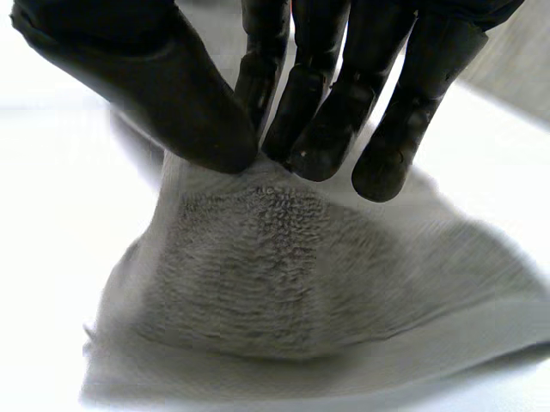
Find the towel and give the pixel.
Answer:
(275, 267)

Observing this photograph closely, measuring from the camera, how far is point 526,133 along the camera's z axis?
54.0 centimetres

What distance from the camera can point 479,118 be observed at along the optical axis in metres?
0.54

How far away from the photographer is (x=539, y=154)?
1.590 feet
